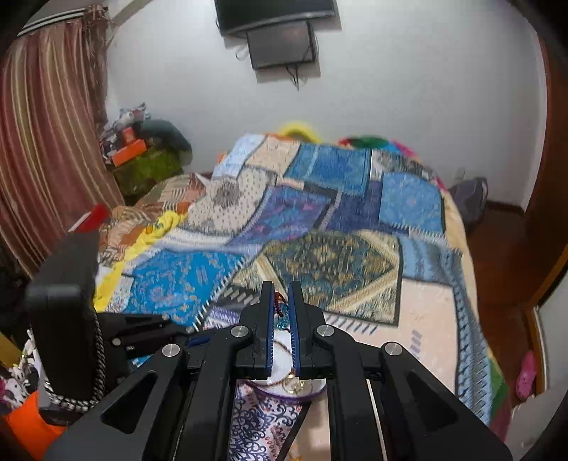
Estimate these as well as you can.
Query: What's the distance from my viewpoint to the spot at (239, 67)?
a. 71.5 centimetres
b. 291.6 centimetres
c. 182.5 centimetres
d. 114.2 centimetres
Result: d.
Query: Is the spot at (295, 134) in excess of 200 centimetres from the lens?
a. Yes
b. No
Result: b.
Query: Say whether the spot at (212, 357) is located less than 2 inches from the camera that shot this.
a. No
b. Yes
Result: a.
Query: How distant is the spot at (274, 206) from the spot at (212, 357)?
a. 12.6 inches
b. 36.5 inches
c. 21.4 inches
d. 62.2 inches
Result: c.
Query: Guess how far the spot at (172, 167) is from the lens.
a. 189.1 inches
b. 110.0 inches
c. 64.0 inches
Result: c.
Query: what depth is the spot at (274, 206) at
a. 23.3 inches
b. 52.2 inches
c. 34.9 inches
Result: a.
